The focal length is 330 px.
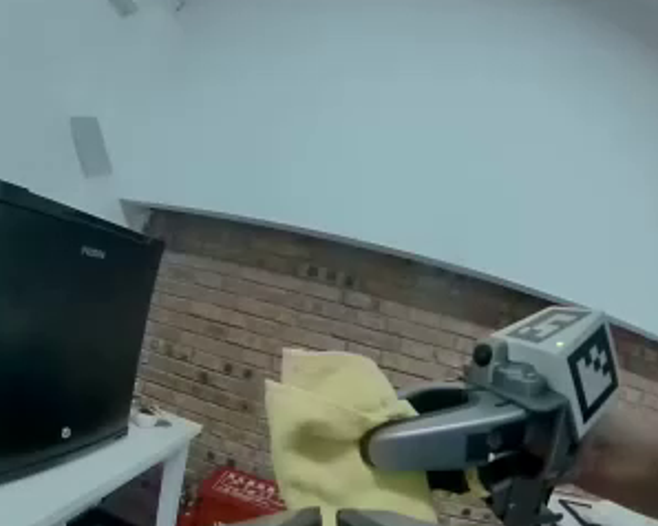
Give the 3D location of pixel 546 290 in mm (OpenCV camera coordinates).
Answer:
(710, 64, 986)

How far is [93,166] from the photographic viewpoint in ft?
3.657

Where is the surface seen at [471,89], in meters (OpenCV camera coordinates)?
(0.502, -0.641, 1.141)

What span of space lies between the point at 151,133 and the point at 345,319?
3.319 feet

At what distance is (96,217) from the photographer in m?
0.536

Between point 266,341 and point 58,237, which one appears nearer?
point 58,237

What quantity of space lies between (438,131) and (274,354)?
0.956 meters

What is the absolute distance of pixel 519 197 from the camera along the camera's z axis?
105.0cm

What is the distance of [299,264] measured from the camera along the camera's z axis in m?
1.202

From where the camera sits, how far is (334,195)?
1085 mm

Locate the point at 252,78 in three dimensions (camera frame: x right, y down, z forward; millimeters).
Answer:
(-275, -694, 1204)

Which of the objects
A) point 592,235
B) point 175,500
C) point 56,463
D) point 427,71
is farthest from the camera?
point 427,71

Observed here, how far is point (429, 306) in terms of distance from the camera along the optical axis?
1.132 m

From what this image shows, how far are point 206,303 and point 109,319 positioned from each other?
0.608m

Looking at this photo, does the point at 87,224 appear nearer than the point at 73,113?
Yes

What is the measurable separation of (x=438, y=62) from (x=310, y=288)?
0.959 meters

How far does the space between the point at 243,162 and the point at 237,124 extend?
0.157 meters

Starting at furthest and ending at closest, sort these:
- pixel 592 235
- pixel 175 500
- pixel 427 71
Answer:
pixel 427 71
pixel 592 235
pixel 175 500

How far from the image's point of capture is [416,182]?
107.7cm

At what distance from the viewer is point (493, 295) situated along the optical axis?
1.118 metres

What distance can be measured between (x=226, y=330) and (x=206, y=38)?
3.918 ft

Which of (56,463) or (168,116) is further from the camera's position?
(168,116)

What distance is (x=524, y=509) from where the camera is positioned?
0.176m
